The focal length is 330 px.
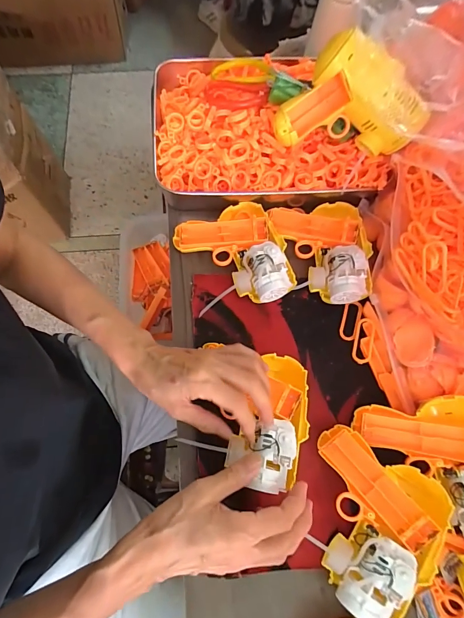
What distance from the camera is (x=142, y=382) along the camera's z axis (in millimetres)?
307

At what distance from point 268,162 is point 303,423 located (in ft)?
1.028

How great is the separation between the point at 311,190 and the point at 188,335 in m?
0.234

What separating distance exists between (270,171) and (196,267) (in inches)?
5.84

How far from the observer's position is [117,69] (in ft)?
5.075

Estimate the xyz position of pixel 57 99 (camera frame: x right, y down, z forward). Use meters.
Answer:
(-0.792, -0.938, 1.457)

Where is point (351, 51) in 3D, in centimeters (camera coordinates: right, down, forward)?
(11.4, -25.4, 35.6)

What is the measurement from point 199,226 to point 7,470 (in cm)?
33.0

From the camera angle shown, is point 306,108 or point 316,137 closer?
point 306,108

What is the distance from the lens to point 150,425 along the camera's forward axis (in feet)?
1.605

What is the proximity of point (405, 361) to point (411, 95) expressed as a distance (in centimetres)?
27.7

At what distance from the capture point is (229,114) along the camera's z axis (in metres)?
0.430

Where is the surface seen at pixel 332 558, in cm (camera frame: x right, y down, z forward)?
(9.1, 23.2, 30.4)

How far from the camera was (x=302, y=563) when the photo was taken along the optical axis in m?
0.314

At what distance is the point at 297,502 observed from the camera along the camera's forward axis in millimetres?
279

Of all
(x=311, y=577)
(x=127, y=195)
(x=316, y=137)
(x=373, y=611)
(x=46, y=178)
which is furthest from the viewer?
(x=127, y=195)

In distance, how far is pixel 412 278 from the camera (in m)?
0.364

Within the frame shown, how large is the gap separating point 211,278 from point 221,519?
0.877ft

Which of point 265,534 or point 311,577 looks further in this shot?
point 311,577

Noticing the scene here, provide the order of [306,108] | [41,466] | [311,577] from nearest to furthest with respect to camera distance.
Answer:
[41,466], [311,577], [306,108]

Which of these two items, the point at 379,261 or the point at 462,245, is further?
the point at 379,261

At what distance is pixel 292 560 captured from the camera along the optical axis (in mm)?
314

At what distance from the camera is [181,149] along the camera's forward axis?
1.414 ft
